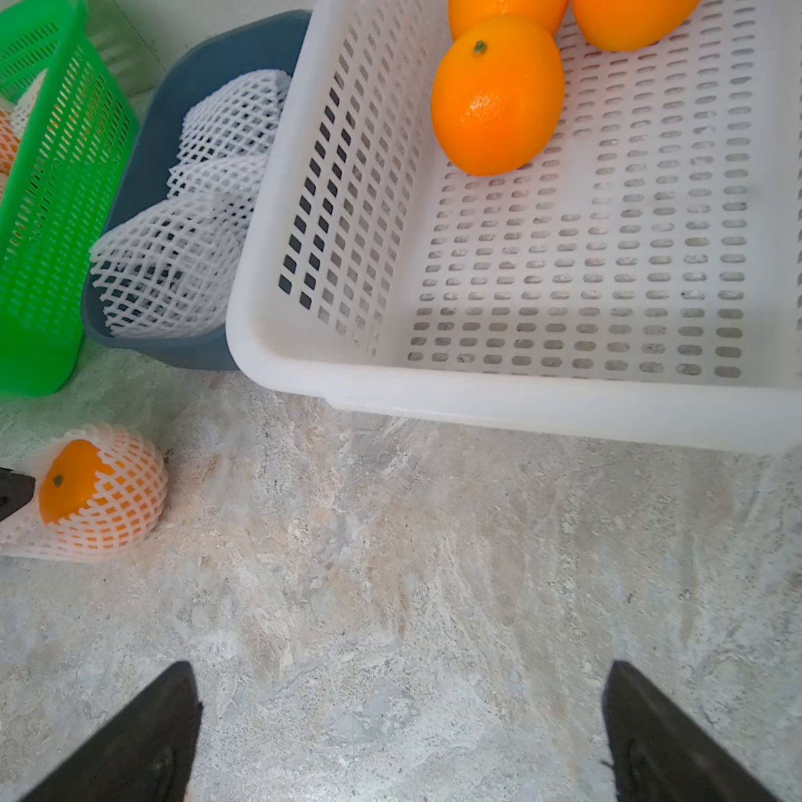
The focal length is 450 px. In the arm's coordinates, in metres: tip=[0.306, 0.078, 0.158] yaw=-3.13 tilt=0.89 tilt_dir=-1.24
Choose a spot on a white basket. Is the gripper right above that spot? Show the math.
White basket: pixel (758, 269)
Where the gripper would land: (501, 642)
Gap right in the picture ≈ 0.139 m
Gap up in the picture ≈ 0.162 m
Picture right, in the arm's axes = (cos(yaw), sin(yaw)) = (cos(-3.13), sin(-3.13)) = (-1.000, -0.012)
Picture up, in the arm's axes = (-sin(yaw), cos(yaw)) = (0.012, -1.000)
Move = gap right * picture right + gap up * picture up = 0.139 * (-1.000, -0.012) + 0.162 * (0.012, -1.000) = (-0.137, -0.164) m
New position = tip + move = (0.306, 0.078) + (-0.137, -0.164) = (0.169, -0.086) m
Length of the move = sqrt((-0.137)^2 + (-0.164)^2) = 0.214 m
Lined up (within 0.02 m)? 0.214 >= 0.02, so no
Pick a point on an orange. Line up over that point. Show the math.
Orange: pixel (500, 76)
Where the gripper would land: (501, 642)
Gap right in the picture ≈ 0.030 m
Gap up in the picture ≈ 0.265 m
Picture right, in the arm's axes = (cos(yaw), sin(yaw)) = (cos(-3.13), sin(-3.13)) = (-1.000, -0.012)
Picture up, in the arm's axes = (-sin(yaw), cos(yaw)) = (0.012, -1.000)
Move = gap right * picture right + gap up * picture up = 0.030 * (-1.000, -0.012) + 0.265 * (0.012, -1.000) = (-0.027, -0.265) m
New position = tip + move = (0.306, 0.078) + (-0.027, -0.265) = (0.279, -0.187) m
Length of the move = sqrt((-0.027)^2 + (-0.265)^2) = 0.266 m
Lined up to begin with (within 0.02 m)? 0.266 >= 0.02, so no
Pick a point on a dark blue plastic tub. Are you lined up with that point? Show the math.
Dark blue plastic tub: pixel (264, 45)
Where the gripper would land: (501, 642)
Gap right in the picture ≈ -0.140 m
Gap up in the picture ≈ 0.388 m
Picture right, in the arm's axes = (cos(yaw), sin(yaw)) = (cos(-3.13), sin(-3.13)) = (-1.000, -0.012)
Picture up, in the arm's axes = (-sin(yaw), cos(yaw)) = (0.012, -1.000)
Move = gap right * picture right + gap up * picture up = -0.140 * (-1.000, -0.012) + 0.388 * (0.012, -1.000) = (0.145, -0.386) m
New position = tip + move = (0.306, 0.078) + (0.145, -0.386) = (0.451, -0.308) m
Length of the move = sqrt(0.145^2 + (-0.386)^2) = 0.412 m
Lined up (within 0.02 m)? 0.412 >= 0.02, so no
